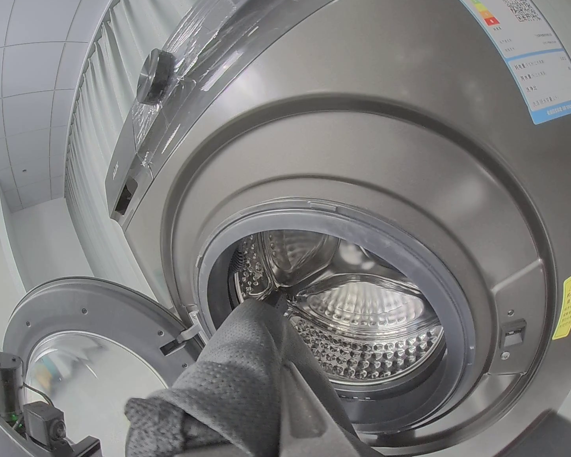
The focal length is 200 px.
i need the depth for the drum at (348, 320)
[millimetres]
It's about 480 mm away.
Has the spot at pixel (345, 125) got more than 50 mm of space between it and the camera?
Yep
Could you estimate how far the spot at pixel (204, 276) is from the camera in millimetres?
The depth is 234 mm.
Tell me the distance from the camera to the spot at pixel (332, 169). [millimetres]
About 135 mm from the camera.
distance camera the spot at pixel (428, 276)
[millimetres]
It's 118 mm away.
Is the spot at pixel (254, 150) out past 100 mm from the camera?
Yep
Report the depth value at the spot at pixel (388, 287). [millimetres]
The spot at pixel (388, 287) sits about 433 mm away.
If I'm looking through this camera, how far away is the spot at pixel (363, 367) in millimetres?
About 362 mm.
